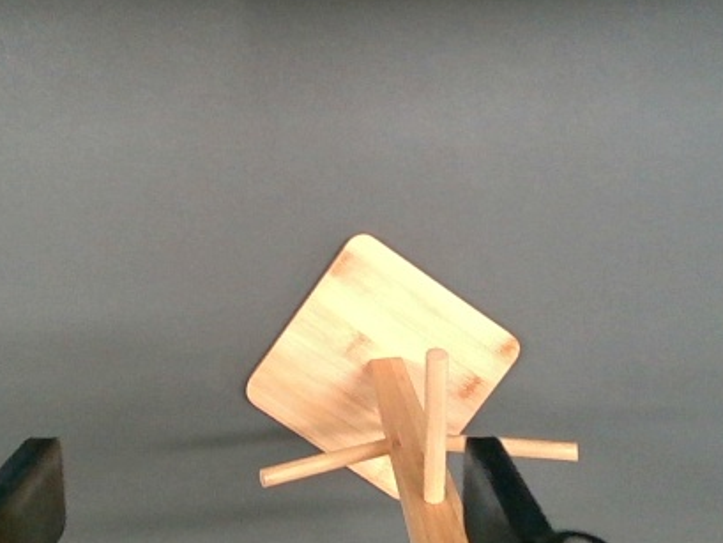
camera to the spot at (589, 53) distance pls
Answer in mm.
Its depth is about 532 millimetres.
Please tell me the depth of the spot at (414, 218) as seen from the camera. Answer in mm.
541 millimetres.
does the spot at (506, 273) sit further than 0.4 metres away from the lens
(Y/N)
Y
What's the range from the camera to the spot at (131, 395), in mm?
About 545 millimetres from the camera.
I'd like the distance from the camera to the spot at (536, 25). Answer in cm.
Looks like 52.5 centimetres.
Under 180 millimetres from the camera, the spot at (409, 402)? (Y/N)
N
